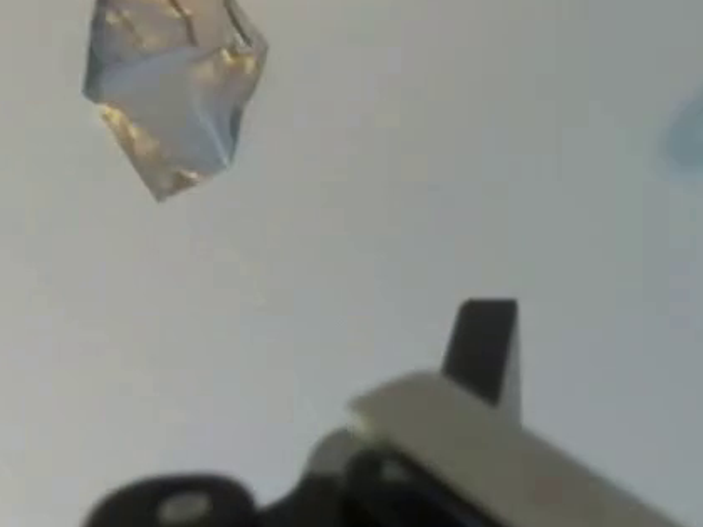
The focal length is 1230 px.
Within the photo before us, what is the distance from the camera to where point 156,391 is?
1.211ft

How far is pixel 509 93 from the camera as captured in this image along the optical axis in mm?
287

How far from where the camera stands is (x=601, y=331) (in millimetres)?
314

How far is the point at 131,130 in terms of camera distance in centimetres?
32.6

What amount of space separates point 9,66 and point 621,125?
15.3cm

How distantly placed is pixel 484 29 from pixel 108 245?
12.4 centimetres

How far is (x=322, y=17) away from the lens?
293 millimetres

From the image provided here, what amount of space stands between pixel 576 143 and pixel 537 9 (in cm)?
3.4

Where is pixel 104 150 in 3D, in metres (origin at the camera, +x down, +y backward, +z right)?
(-0.029, -0.332, -0.060)

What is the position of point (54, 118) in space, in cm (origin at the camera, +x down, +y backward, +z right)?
(-3.7, -33.2, -7.2)

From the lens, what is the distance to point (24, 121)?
33.5 centimetres

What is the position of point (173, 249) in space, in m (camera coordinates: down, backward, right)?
(-0.004, -0.342, -0.045)

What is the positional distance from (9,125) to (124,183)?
3.2 centimetres

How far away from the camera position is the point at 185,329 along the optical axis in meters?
0.35

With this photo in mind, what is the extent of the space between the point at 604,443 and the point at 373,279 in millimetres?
77

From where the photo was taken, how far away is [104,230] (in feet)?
1.13

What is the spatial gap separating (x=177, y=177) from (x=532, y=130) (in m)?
0.09

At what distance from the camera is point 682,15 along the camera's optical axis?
0.864 ft
